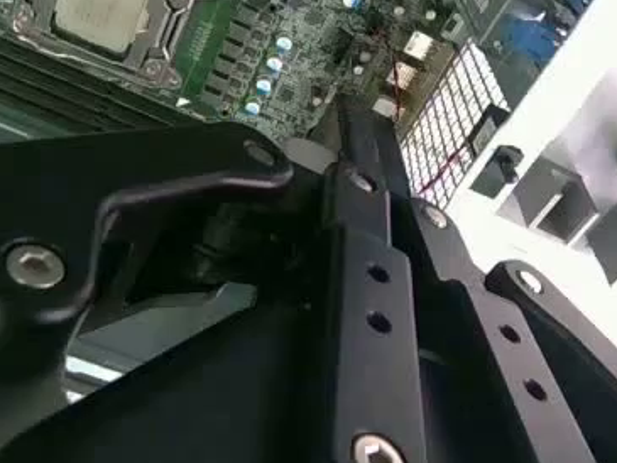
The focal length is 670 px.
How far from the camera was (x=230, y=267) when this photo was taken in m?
0.115

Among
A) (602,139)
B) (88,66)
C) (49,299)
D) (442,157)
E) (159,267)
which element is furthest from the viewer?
(602,139)

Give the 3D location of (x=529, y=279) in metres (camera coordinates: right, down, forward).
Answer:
(0.041, 0.009, 0.125)

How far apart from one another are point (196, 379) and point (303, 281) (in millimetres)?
32

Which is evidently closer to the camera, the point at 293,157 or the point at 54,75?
the point at 293,157

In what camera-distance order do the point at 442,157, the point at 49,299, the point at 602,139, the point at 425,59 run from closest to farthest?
the point at 49,299 < the point at 442,157 < the point at 425,59 < the point at 602,139

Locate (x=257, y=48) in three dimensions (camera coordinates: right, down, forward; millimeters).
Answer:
(-27, -96, 346)

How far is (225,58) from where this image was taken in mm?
347

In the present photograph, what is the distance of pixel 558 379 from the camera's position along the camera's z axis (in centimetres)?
11.1

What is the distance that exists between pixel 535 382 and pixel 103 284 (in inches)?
2.39

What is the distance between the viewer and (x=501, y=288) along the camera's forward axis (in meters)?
0.121

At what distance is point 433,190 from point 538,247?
21.2cm

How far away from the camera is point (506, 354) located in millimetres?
92

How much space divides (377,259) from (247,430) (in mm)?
36

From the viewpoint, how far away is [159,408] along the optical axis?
0.070 meters

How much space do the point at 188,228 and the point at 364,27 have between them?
25.5cm

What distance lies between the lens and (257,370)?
82mm

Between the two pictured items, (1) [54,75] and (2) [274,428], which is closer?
(2) [274,428]

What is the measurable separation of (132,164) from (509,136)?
140 millimetres

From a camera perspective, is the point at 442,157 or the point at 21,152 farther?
the point at 442,157

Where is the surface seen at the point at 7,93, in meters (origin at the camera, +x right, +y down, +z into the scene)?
(-0.167, -0.076, 0.364)

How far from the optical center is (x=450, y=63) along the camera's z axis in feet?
1.015

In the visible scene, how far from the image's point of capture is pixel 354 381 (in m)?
0.075
